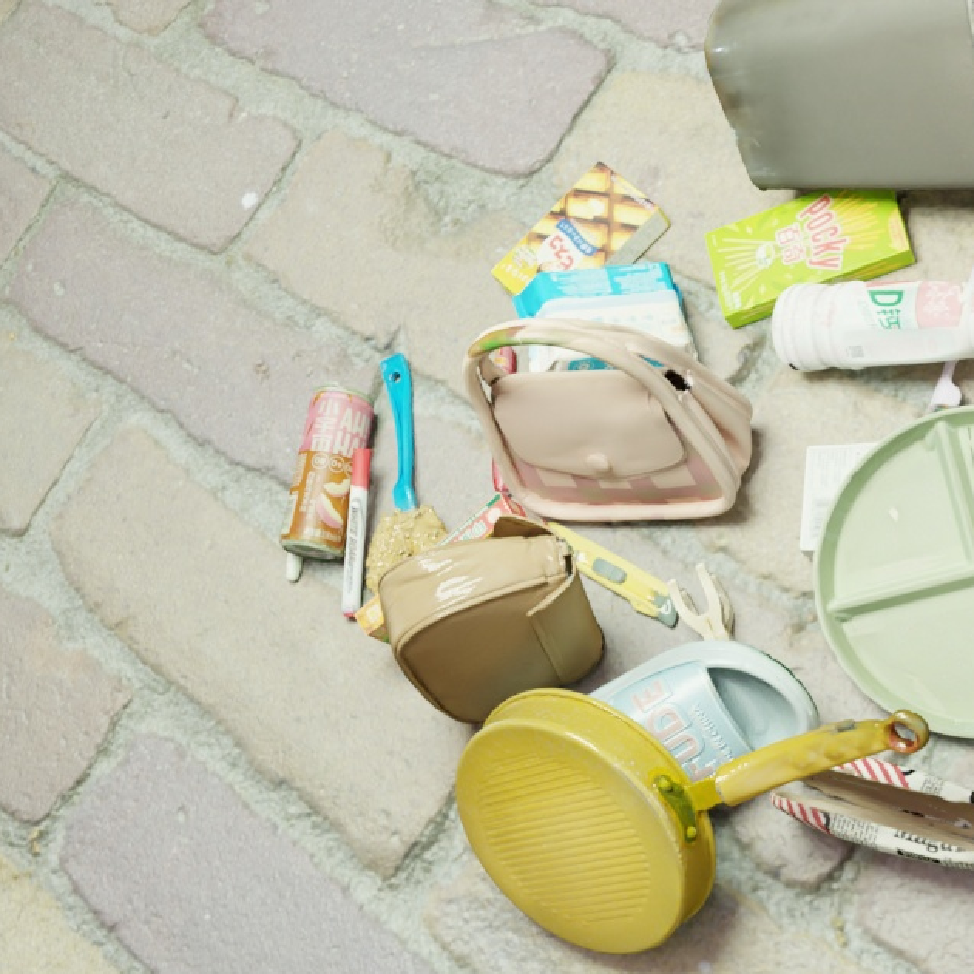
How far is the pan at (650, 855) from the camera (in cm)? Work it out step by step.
Endpoints: (488, 715), (925, 745)
True size ~ 29.0 cm
Size in the image = sqrt((925 - 488)**2 + (745 - 715)**2) = 438 px
Focal length ~ 1420 px
Depth = focal length * true size / size in the image = 1420 * 29.0 / 438 = 94.0 cm
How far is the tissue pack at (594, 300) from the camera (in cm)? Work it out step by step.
Endpoints: (520, 351), (692, 331)
True size ~ 14.1 cm
Size in the image = sqrt((692 - 520)**2 + (351 - 331)**2) = 173 px
Depth = focal length * true size / size in the image = 1420 * 14.1 / 173 = 115.7 cm
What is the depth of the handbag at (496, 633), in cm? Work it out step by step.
Endpoints: (367, 633), (569, 546)
True size ~ 16.2 cm
Size in the image = sqrt((569 - 367)**2 + (633 - 546)**2) = 220 px
Depth = focal length * true size / size in the image = 1420 * 16.2 / 220 = 104.6 cm
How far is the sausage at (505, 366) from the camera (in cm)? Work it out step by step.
Endpoints: (503, 346), (503, 495)
True size ~ 12.7 cm
Size in the image = 495 - 346 = 149 px
Depth = focal length * true size / size in the image = 1420 * 12.7 / 149 = 121.0 cm
